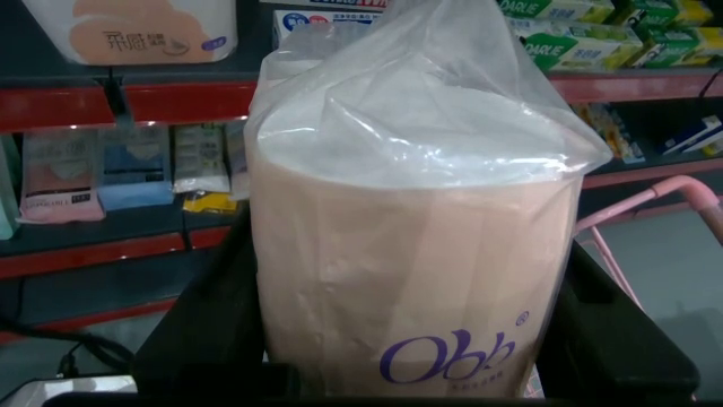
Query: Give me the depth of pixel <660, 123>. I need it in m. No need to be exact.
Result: 1.14m
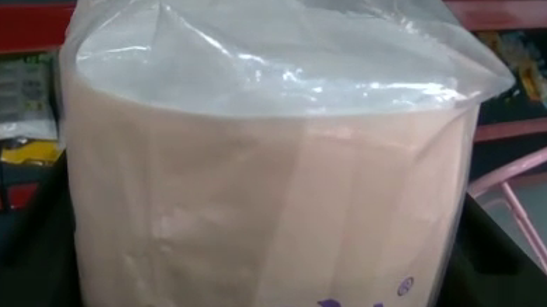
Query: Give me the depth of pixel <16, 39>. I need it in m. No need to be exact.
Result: 0.36m
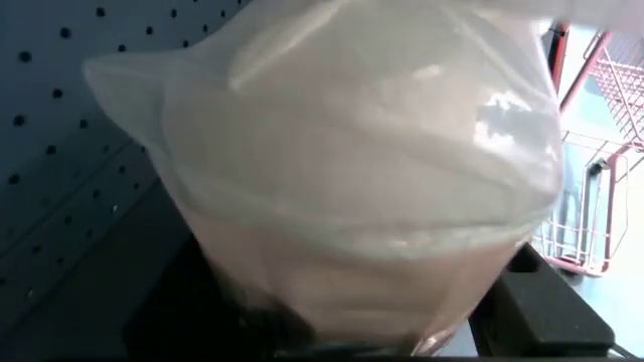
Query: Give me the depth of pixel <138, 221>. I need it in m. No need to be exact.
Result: 0.28m
